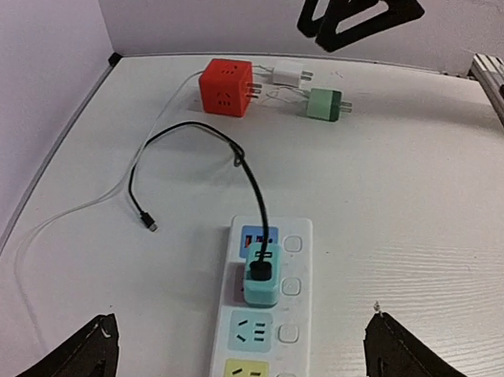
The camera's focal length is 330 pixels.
> Is the red-orange cube socket farther from the camera or closer to it than the teal plug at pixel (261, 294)?
A) farther B) closer
A
> Is the width of the red-orange cube socket too great for fingers that open to 4 centimeters?
A) No B) Yes
B
> With the red-orange cube socket as the fixed target, is the teal plug moved down or up in the image?
A) up B) down
A
